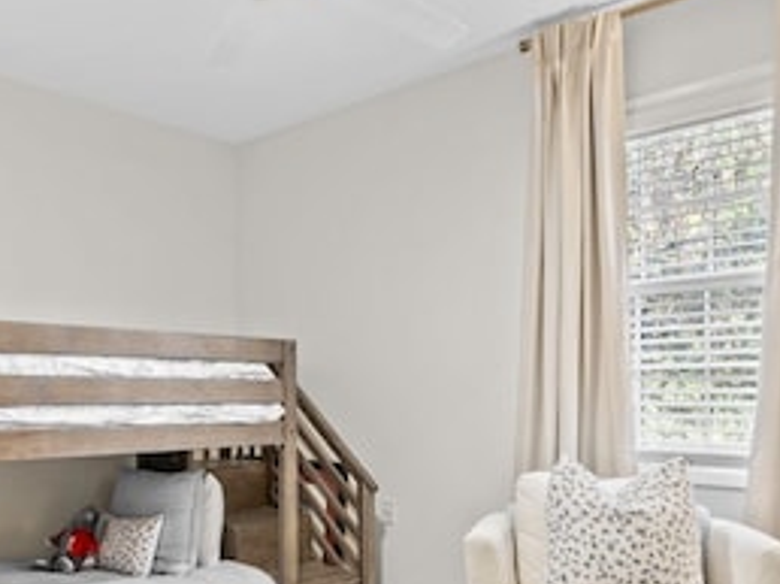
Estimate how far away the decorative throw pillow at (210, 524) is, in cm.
339.5
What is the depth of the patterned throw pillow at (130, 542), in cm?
324.1
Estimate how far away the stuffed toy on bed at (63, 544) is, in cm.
330.5
